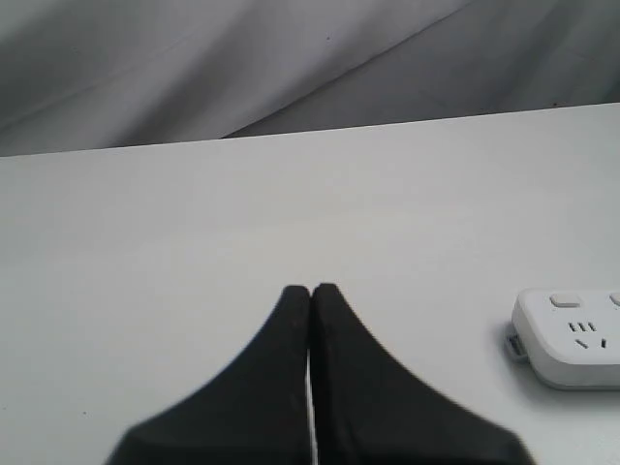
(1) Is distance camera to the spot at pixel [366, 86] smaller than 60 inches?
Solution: Yep
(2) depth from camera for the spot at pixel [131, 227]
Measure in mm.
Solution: 525 millimetres from the camera.
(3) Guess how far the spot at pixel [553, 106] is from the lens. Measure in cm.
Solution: Estimated at 113.4 centimetres.
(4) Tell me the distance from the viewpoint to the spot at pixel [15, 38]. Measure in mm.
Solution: Close to 816 millimetres.
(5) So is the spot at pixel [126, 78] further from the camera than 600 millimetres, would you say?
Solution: Yep
